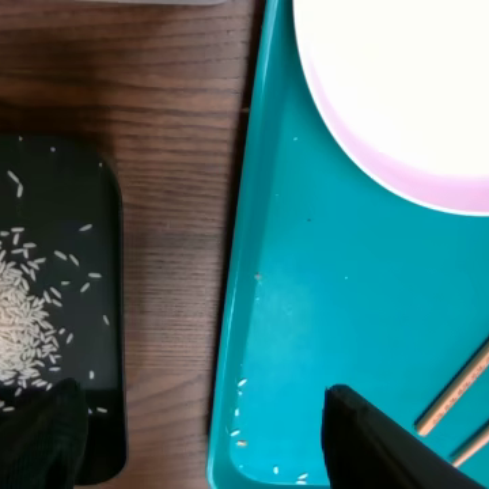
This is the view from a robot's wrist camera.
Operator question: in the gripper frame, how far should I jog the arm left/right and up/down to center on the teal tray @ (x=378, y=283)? Right 90 millimetres, down 47 millimetres
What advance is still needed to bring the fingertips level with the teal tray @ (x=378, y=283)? About 128 millimetres
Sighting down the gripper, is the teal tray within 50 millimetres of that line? No
